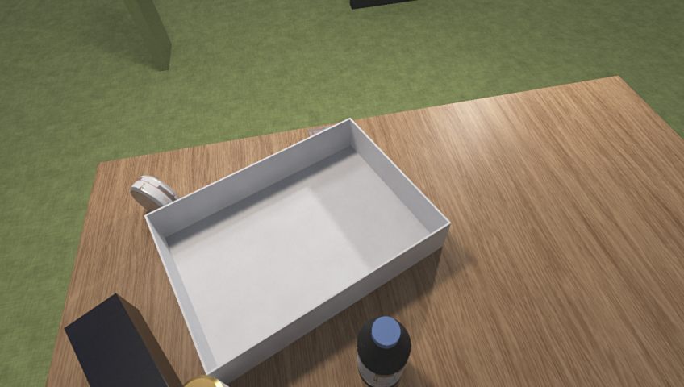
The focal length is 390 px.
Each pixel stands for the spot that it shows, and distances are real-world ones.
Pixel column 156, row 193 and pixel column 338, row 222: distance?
about 31 centimeters
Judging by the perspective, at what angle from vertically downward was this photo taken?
about 36 deg
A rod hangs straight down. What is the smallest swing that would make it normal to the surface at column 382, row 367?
about 61 deg
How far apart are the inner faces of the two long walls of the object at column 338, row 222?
about 27 centimeters
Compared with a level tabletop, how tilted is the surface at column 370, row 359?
about 61 deg
